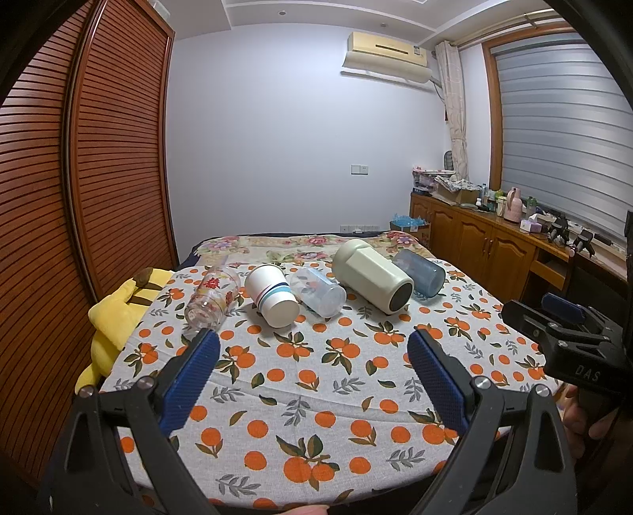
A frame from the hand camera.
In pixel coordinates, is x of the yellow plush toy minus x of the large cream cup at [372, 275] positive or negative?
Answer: negative
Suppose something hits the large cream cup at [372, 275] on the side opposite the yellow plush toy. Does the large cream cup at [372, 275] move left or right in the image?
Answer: left
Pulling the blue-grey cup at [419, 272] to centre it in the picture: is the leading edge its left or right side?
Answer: left
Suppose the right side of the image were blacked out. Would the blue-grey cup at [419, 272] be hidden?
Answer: yes
